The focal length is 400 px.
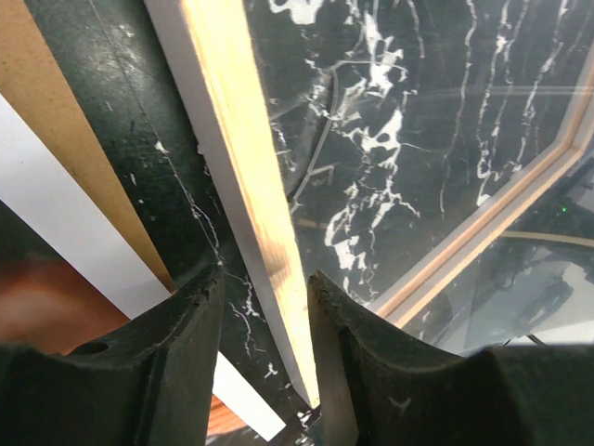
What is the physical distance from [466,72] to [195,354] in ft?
0.649

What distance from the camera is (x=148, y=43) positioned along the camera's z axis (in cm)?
10.1

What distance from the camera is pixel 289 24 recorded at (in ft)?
0.419

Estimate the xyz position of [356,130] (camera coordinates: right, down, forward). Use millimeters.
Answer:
(26, -40, 177)

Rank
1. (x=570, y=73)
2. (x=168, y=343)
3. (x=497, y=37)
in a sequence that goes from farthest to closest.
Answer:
(x=570, y=73) > (x=497, y=37) > (x=168, y=343)

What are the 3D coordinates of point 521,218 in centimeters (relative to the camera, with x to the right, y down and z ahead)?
(23.5, -0.4, 43.6)

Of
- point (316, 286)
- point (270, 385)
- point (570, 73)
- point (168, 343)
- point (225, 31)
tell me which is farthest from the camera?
point (570, 73)

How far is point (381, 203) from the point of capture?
0.737 ft

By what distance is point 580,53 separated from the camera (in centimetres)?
30.8

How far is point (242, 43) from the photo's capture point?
10.5cm

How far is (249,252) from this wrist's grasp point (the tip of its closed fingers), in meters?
0.013

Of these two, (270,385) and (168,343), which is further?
(270,385)

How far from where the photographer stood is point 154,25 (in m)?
0.100

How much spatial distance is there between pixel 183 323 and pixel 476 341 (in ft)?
2.094

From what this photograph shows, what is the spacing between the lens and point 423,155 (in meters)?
0.229

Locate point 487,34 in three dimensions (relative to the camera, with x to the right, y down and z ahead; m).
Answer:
(0.096, -0.095, 0.209)

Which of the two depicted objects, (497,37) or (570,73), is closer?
(497,37)

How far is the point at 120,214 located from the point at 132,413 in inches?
3.03

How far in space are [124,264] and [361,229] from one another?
0.135 meters

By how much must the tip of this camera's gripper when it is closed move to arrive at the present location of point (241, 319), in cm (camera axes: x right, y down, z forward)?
(-1.4, 2.7, 4.3)

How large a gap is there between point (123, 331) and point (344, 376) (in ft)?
0.156

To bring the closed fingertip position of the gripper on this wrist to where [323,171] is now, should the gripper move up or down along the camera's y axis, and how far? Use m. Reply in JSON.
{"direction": "up", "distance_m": 0.042}

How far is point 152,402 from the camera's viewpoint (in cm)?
5.9

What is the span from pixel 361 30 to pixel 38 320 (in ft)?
0.481

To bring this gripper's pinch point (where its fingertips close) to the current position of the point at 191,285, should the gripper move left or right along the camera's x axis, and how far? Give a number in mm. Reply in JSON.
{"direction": "left", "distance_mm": 19}

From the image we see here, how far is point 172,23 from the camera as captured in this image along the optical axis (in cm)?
9.6

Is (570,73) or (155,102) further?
(570,73)
